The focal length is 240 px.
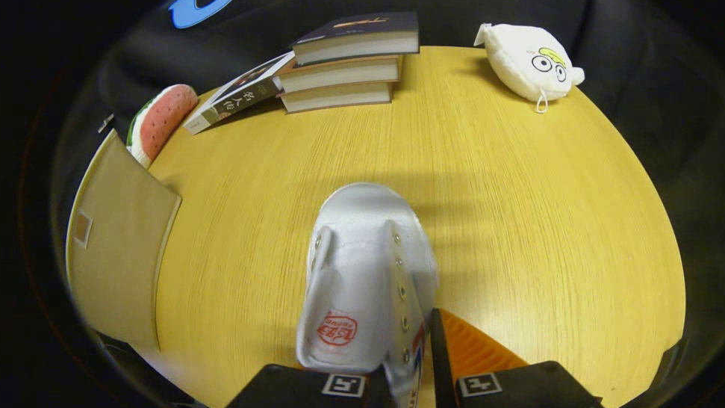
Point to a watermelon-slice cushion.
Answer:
(160, 119)

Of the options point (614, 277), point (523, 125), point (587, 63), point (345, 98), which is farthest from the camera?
point (587, 63)

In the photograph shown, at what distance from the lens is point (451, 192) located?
0.700 ft

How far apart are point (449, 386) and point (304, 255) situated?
0.174m

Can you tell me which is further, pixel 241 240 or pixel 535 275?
pixel 241 240

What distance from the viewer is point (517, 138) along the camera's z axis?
0.767 feet

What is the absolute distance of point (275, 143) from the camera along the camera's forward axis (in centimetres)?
31.8

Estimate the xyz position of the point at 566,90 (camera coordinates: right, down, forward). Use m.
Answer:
(0.283, -0.203, 0.228)

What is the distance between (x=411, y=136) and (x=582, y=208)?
8.14 inches

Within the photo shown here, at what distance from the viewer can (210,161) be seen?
0.344 meters

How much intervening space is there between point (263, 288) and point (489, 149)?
28.0cm

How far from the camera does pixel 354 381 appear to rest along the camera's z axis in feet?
0.207

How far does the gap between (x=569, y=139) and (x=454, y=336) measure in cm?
30.0

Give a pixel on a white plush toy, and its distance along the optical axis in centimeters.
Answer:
[529,63], 22.6 centimeters

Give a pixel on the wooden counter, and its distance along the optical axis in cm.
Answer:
(526,198), 19.0 cm

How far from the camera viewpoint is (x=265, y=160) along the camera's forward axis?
0.302 metres

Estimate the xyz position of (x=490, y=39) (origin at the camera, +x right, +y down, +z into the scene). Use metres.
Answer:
(0.170, -0.290, 0.250)

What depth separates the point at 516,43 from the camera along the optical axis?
0.225 m

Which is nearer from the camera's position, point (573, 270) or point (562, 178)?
point (573, 270)

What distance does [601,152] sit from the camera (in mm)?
194
